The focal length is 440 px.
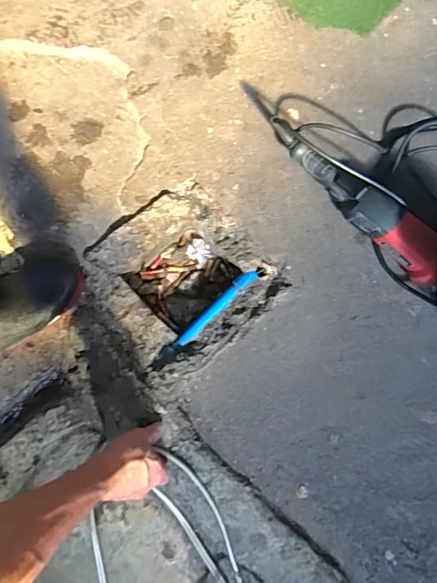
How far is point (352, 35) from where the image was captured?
29.99 inches

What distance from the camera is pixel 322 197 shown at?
711mm

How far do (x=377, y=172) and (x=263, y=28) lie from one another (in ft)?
1.13

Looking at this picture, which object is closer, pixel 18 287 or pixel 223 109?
pixel 18 287

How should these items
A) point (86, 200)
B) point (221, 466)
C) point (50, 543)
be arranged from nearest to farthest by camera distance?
1. point (50, 543)
2. point (221, 466)
3. point (86, 200)

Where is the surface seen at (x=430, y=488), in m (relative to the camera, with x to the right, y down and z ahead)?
(0.308, 0.282, 0.624)

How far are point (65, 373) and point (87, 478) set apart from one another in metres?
0.26

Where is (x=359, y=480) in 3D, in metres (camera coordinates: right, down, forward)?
(0.207, 0.270, 0.636)

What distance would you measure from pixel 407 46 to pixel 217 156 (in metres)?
0.41

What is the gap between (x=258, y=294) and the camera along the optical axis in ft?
2.30

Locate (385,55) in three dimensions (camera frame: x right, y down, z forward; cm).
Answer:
(30.7, -43.3, 74.7)

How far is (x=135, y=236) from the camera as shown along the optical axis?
725mm

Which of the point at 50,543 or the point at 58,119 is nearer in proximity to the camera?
the point at 50,543

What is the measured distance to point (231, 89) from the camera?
760 mm

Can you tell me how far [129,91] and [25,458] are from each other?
60.8 cm

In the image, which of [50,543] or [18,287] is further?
[18,287]

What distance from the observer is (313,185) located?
717 mm

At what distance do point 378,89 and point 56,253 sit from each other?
24.42 inches

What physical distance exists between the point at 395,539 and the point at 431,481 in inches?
3.67

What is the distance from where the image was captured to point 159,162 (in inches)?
29.48

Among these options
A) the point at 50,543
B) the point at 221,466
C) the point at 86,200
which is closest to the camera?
the point at 50,543

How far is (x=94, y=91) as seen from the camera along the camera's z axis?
0.78 meters

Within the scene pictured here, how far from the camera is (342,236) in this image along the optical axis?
0.70 meters
